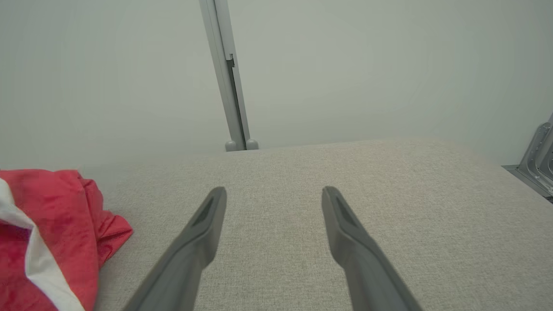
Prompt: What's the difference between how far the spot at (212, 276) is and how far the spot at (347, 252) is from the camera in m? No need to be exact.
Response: 0.15

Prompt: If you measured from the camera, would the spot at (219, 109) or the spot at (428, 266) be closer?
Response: spot at (428, 266)

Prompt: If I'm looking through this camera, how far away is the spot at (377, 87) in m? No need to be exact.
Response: 0.71

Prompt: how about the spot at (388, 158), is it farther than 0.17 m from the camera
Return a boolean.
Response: true

